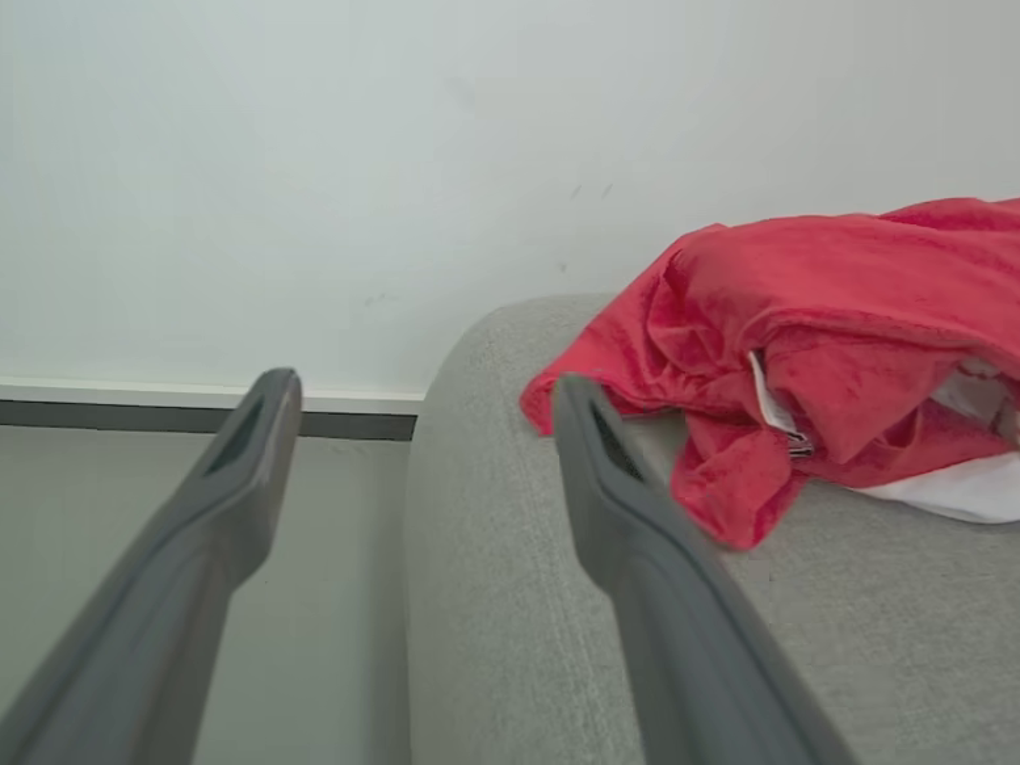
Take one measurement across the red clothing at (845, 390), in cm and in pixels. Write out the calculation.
Physical size ≈ 12.4 cm
Edges: (784, 218), (879, 484)
Size in the image = √((879 − 784)² + (484 − 218)²) = 282 px
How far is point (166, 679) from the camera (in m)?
0.063
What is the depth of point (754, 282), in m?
0.271
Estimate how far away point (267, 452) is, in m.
0.092
